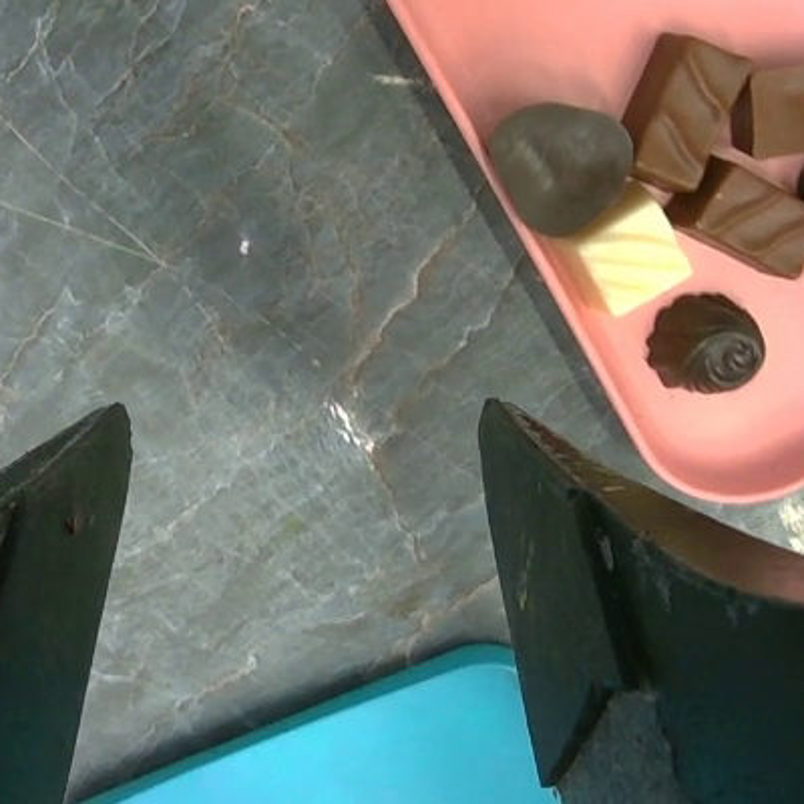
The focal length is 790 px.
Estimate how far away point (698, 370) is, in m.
0.207
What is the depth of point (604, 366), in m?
0.217
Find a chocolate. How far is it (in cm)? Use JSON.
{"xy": [692, 79], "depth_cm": 18.5}
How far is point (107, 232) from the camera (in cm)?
21.6
